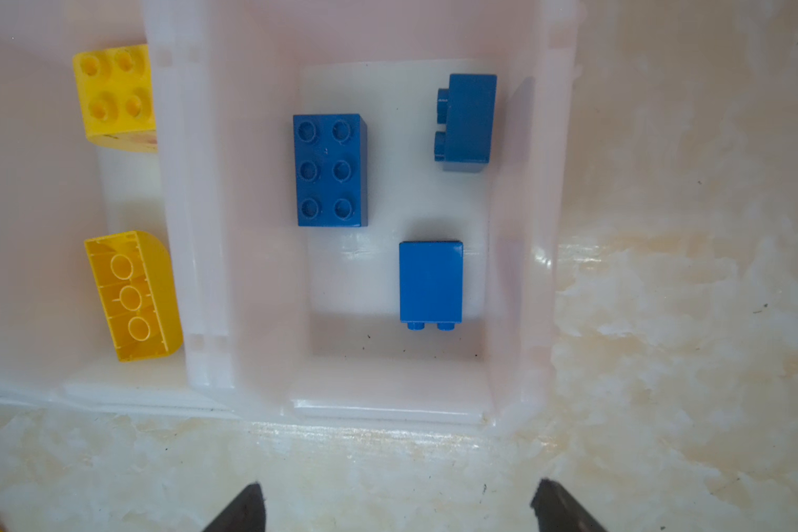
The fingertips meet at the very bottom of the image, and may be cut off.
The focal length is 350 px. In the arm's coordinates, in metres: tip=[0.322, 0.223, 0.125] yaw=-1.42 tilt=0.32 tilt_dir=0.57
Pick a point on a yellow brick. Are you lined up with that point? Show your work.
Yellow brick: pixel (113, 71)
Spot straight below the gripper: (417, 379)
Error right in the picture ≈ -0.130 m
Error up in the picture ≈ 0.132 m
Picture right, in the arm's axes = (cos(yaw), sin(yaw)) = (cos(-1.42), sin(-1.42)) = (0.150, -0.989)
Picture up, in the arm's axes = (-sin(yaw), cos(yaw)) = (0.989, 0.150)
Move = error right · picture right + error up · picture up = -0.130 · (0.150, -0.989) + 0.132 · (0.989, 0.150) = (0.111, 0.148) m
Target = tip + move = (0.322, 0.223) + (0.111, 0.148) = (0.433, 0.371) m
Distance to move = √(0.111² + 0.148²) = 0.185 m
Lined up (within 0.02 m)? 0.185 ≥ 0.02, so no
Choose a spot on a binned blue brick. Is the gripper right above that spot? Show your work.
Binned blue brick: pixel (467, 99)
Spot straight below the gripper: (417, 379)
Error right in the picture ≈ 0.021 m
Error up in the picture ≈ 0.118 m
Picture right, in the arm's axes = (cos(yaw), sin(yaw)) = (cos(-1.42), sin(-1.42)) = (0.150, -0.989)
Picture up, in the arm's axes = (-sin(yaw), cos(yaw)) = (0.989, 0.150)
Move = error right · picture right + error up · picture up = 0.021 · (0.150, -0.989) + 0.118 · (0.989, 0.150) = (0.120, -0.003) m
Target = tip + move = (0.322, 0.223) + (0.120, -0.003) = (0.442, 0.220) m
Distance to move = √(0.120² + (-0.003)²) = 0.120 m
Lined up (within 0.02 m)? 0.120 ≥ 0.02, so no
